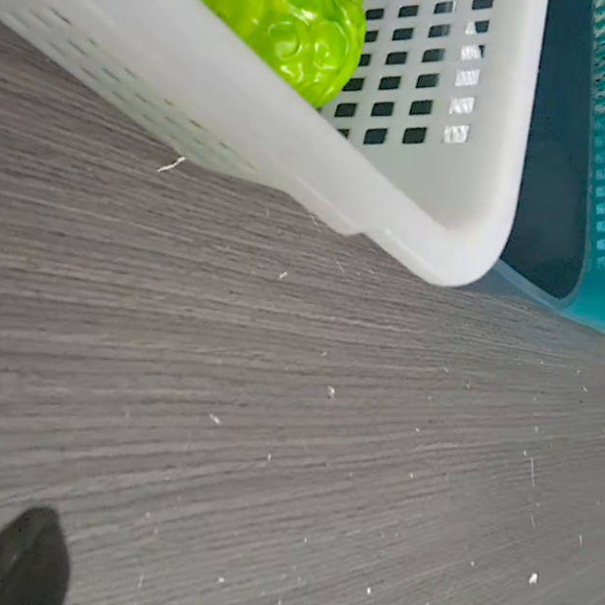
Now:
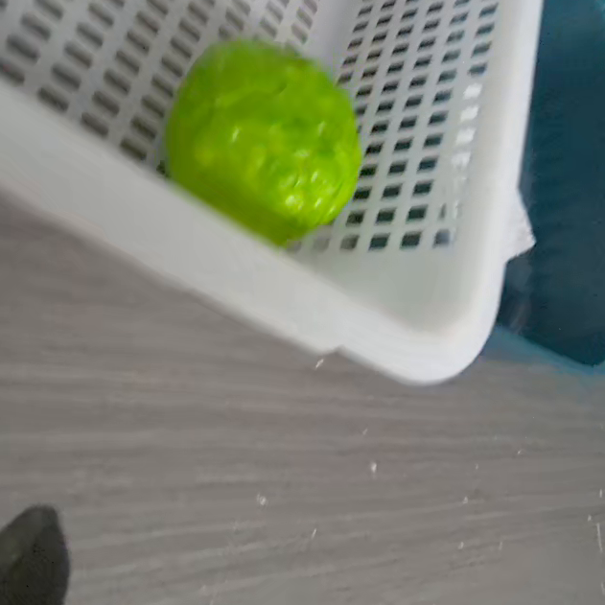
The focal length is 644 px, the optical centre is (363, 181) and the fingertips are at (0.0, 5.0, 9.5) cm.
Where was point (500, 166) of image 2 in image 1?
[521, 61]
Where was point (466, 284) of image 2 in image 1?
[483, 184]
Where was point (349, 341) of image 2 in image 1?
[379, 224]
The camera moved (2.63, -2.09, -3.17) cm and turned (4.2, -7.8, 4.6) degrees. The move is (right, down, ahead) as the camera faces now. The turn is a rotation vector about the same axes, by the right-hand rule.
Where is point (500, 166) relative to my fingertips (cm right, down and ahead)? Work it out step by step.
Match in image 1: (521, 61)
Lens distortion: small
With the camera's turn undone = (521, 61) rotated by (-4.2, 7.8, -4.6) degrees = (606, 89)
Disparity in x = 606 - 500 = 106 px
Pixels from centre = 606 - 363 = 243 px
Depth = (focal length × move right - pixels from centre × move ahead) / disparity = (644 × 2.63 - 243 × (-3.17)) / 106 = (1693.72 - (-770.31)) / 106 = 2464.03 / 106 = 23.2 cm
Right of the camera = (x - centre x) × depth / focal length = (500 - 363) × 23.2 / 644 = 4.9 cm
Down from the camera = (y - centre y) × depth / focal length = (166 - 181) × 23.2 / 644 = -0.5 cm
Offset = (right, down, depth) - fingertips = (4.9, -0.5, 23.2) - (0.0, 5.0, 9.5) = (4.9, -5.5, 13.7) cm
Would closing now pinch that exact spot? no
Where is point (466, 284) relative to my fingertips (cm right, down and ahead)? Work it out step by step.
Match in image 1: (483, 184)
Lens distortion: small
With the camera's turn undone = (483, 184) rotated by (-4.2, 7.8, -4.6) degrees = (579, 219)
Disparity in x = 579 - 466 = 113 px
Pixels from centre = 579 - 363 = 216 px
Depth = (focal length × move right - pixels from centre × move ahead) / disparity = (644 × 2.63 - 216 × (-3.17)) / 113 = (1693.72 - (-684.72)) / 113 = 2378.44 / 113 = 21.0 cm
Right of the camera ≈ 3.4 cm
Down from the camera ≈ 3.2 cm
Offset = (right, down, depth) - fingertips = (3.4, 3.2, 21.0) - (0.0, 5.0, 9.5) = (3.4, -1.8, 11.5) cm
Would closing now pinch that exact spot? no
